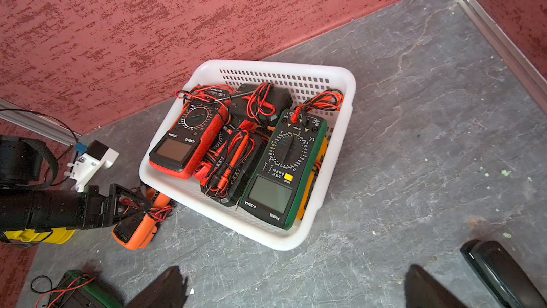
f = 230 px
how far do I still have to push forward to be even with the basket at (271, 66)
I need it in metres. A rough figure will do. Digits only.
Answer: 0.37
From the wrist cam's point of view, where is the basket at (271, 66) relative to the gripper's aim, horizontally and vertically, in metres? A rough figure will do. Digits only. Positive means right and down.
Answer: (-0.04, -0.03)
